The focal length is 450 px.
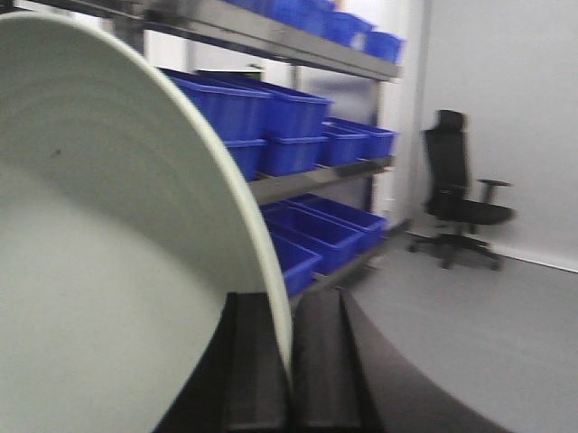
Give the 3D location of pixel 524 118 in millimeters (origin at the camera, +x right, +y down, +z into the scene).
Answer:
(1571, -556, 3004)

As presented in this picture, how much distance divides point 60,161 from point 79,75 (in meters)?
0.034

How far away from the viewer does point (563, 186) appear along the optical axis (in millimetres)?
2899

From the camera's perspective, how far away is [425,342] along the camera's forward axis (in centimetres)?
201.9

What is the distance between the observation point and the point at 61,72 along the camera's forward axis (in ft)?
0.452

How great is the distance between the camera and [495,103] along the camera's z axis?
3.108 metres

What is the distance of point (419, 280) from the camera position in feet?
8.808

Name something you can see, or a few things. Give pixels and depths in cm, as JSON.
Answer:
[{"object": "green plate", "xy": [108, 253], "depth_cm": 15.3}]

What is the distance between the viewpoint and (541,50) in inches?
113.82

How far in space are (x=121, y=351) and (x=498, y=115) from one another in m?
3.376

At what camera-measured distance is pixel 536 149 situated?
2.972 m

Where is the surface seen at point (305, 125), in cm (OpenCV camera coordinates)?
(6.4, -28.5, 167.1)

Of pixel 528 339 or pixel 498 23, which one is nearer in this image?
pixel 528 339

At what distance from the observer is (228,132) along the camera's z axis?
55.05 inches

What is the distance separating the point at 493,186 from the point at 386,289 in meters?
1.127

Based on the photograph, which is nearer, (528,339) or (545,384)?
(545,384)

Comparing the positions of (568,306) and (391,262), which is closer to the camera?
(568,306)

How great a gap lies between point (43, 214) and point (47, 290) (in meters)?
0.027
